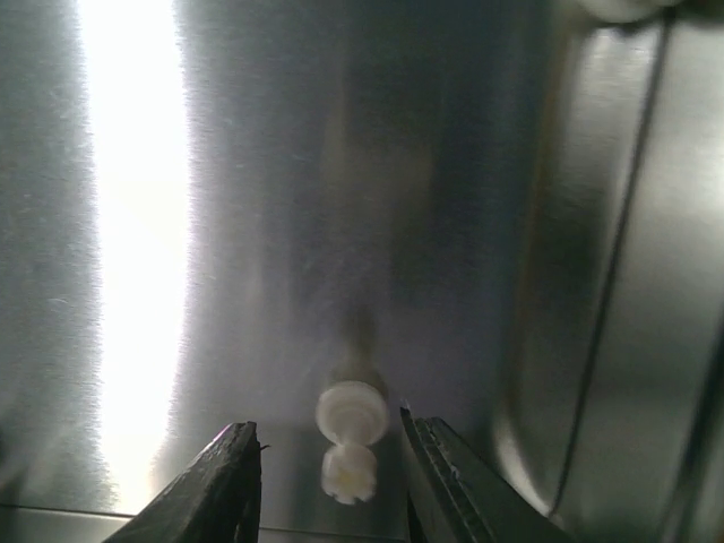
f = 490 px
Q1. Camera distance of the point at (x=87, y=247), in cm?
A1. 11.4

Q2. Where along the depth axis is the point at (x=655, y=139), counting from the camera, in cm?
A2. 10.6

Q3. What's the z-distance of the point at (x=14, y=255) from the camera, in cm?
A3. 11.4

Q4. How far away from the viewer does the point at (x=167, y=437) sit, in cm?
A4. 13.1

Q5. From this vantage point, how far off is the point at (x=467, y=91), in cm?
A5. 10.3

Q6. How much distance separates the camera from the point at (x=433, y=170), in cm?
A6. 10.8

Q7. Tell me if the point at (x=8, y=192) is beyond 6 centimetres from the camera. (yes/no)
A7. Yes.

